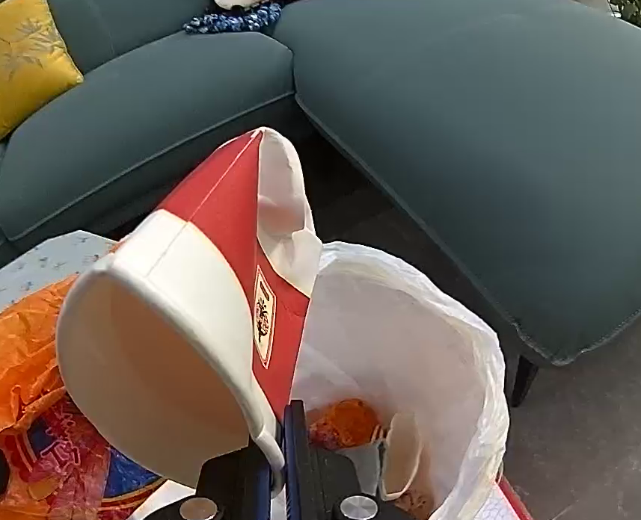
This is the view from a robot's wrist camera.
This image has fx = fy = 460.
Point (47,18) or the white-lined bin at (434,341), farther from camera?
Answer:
point (47,18)
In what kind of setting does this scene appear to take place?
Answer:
The scene appears to take place in an indoor seating area with a sofa.
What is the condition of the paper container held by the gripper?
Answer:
The paper container is crumpled and bent out of shape.
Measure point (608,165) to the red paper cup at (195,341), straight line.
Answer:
550 millimetres
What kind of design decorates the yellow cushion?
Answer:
A pale, leaf-like design.
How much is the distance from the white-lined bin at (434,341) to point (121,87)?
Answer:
890 millimetres
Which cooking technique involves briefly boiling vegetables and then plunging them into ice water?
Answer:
Blanching.
